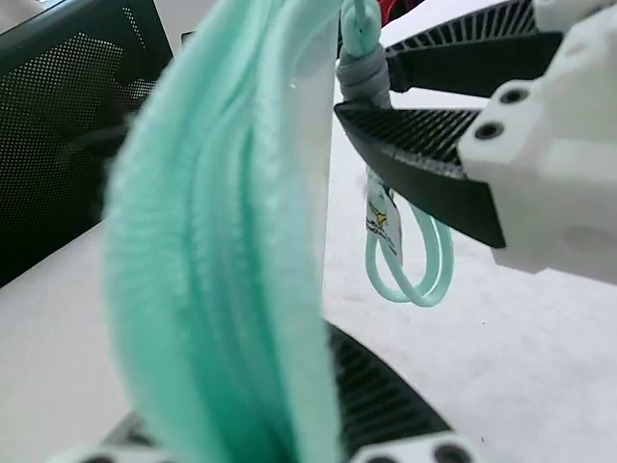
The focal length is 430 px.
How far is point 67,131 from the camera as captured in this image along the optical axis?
508 millimetres

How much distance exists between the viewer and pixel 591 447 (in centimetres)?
18.4

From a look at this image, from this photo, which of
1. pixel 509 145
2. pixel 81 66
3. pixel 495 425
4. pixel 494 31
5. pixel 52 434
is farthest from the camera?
pixel 81 66

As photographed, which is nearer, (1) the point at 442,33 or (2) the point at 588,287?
(1) the point at 442,33

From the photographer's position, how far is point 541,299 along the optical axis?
0.233 meters

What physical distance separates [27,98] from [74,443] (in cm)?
36.8

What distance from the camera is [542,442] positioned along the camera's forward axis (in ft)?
0.626

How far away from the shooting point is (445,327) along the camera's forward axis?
0.239 metres

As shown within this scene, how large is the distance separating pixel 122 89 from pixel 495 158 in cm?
54.1

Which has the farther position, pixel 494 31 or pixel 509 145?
pixel 494 31

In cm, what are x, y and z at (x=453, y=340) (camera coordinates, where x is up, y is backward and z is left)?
(-5.7, -23.2, -7.7)

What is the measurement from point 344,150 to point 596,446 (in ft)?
0.852

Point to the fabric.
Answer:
(222,240)

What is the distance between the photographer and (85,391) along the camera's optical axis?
29.4 centimetres

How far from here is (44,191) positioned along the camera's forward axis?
524 millimetres

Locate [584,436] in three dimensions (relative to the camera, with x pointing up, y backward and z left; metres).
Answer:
(-0.087, -0.187, -0.119)

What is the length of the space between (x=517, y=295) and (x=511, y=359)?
3.8cm

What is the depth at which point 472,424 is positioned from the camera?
205 millimetres
